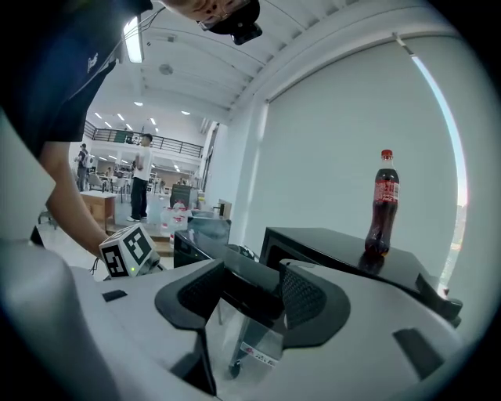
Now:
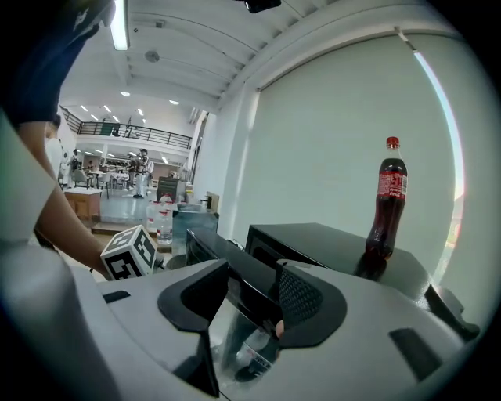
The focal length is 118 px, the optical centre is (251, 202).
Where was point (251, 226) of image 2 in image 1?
[268, 228]
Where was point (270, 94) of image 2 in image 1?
[278, 105]
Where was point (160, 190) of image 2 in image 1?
[174, 197]
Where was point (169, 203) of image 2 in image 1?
[182, 209]
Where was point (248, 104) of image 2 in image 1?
[258, 115]
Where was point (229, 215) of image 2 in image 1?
[241, 222]
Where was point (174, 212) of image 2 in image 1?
[188, 218]
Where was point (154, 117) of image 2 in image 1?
[166, 127]
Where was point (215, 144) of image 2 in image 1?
[227, 154]
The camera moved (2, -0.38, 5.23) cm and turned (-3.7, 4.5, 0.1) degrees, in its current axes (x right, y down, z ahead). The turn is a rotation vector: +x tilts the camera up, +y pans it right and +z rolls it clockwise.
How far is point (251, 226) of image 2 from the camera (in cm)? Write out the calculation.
Same point in image 1: (268, 228)
Lens distortion: small
Corrected for the turn = (268, 228) rotated by (3.7, -4.5, -0.1) degrees = (259, 220)
Disparity in x = 259 - 251 = 8 px, too small to triangulate
Depth ~ 25.9 cm
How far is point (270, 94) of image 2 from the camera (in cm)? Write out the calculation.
Same point in image 1: (278, 105)
Lens distortion: too large to triangulate
Depth ~ 108.8 cm
